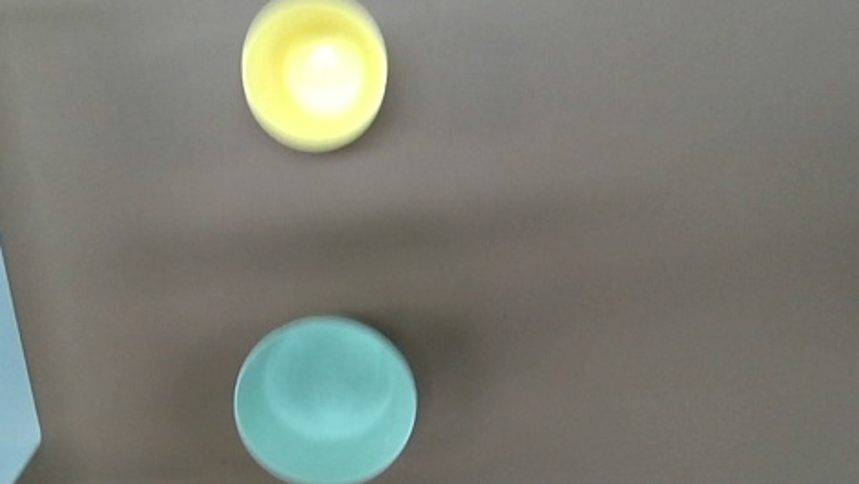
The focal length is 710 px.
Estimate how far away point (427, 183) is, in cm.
47.1
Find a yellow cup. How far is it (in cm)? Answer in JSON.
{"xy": [312, 55], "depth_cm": 43.9}
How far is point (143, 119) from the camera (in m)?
0.458
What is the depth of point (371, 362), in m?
0.507
